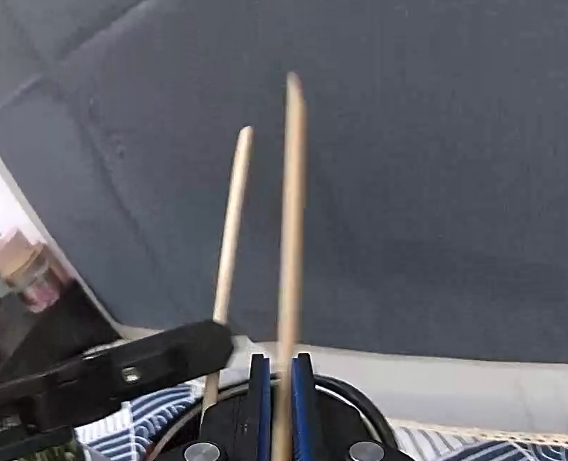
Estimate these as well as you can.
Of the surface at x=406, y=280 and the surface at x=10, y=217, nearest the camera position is the surface at x=406, y=280.
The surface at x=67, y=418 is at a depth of 97 millimeters.
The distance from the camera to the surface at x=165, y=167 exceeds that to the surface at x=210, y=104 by 54 millimeters.
